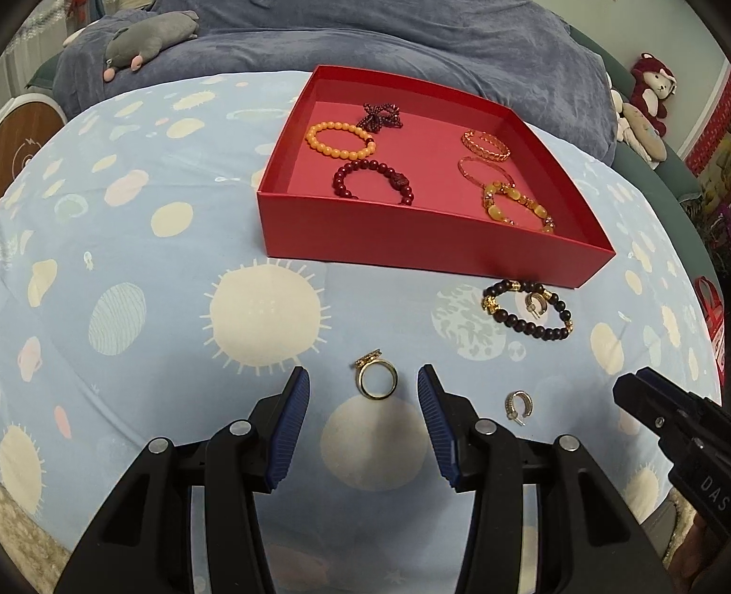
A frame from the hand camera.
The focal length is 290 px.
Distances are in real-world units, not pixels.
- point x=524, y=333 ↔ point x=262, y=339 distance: 6 in
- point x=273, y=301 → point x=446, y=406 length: 4 in
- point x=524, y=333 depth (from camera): 7 in
